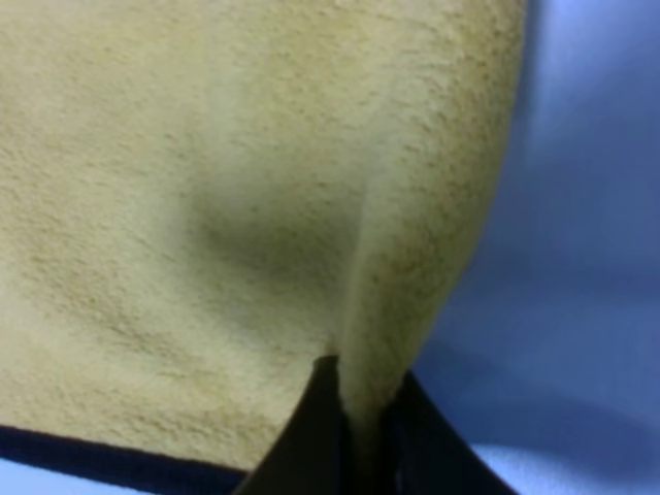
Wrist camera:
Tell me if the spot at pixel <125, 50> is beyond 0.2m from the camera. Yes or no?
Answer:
no
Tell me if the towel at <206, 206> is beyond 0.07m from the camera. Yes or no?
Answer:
yes
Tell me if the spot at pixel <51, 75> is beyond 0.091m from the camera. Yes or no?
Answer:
yes
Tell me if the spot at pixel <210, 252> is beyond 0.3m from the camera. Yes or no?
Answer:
no
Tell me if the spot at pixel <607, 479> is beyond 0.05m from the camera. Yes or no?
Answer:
yes
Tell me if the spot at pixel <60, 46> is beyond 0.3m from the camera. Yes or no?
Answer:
no
